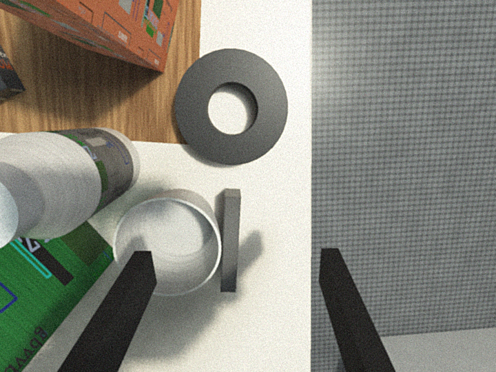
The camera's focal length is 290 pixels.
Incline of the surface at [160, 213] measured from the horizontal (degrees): 0
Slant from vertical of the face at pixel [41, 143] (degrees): 28
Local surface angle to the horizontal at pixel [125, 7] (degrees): 90
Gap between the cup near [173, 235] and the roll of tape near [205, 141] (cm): 2.5
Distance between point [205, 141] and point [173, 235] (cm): 7.5
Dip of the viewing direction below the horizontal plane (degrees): 76
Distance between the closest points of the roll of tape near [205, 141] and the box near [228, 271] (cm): 2.0
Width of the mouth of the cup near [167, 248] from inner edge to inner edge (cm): 5.9
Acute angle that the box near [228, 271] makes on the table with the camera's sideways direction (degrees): 87
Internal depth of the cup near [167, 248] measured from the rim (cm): 4.2
